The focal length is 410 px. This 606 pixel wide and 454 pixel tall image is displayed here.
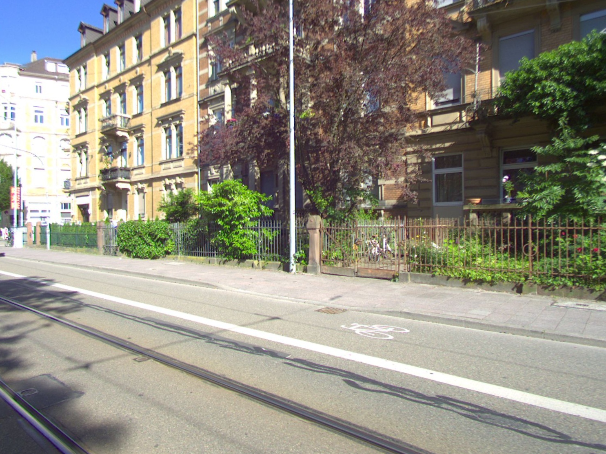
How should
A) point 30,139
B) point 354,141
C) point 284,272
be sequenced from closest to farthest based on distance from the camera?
point 354,141 < point 284,272 < point 30,139

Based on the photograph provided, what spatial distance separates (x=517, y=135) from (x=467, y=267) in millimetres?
6906

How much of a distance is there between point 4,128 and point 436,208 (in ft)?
168

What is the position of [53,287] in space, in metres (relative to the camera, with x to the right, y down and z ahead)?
(-5.96, 1.41, 9.24)

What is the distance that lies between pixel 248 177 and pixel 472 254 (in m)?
13.3

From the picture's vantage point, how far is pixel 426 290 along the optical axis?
8.56 m

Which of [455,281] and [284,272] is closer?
[455,281]

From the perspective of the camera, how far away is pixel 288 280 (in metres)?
10.1

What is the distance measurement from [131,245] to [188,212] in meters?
3.11

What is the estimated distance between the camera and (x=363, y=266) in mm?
12180

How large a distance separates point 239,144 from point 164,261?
4983 millimetres

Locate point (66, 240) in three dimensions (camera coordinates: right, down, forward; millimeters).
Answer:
(-13452, 768, 22024)

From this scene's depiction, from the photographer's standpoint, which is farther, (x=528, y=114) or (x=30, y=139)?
(x=30, y=139)

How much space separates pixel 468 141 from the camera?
1459 cm

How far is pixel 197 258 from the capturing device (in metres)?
14.2

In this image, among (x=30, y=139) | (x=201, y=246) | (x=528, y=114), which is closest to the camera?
(x=528, y=114)

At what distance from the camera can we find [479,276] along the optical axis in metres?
8.69

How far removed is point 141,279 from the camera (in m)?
11.1

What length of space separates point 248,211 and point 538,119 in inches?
371

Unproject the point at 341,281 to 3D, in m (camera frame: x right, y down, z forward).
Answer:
(0.90, 1.26, 9.89)

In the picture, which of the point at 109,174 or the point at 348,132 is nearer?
the point at 348,132

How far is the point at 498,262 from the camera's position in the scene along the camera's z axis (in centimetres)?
917

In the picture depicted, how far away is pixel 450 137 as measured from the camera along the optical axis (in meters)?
15.0
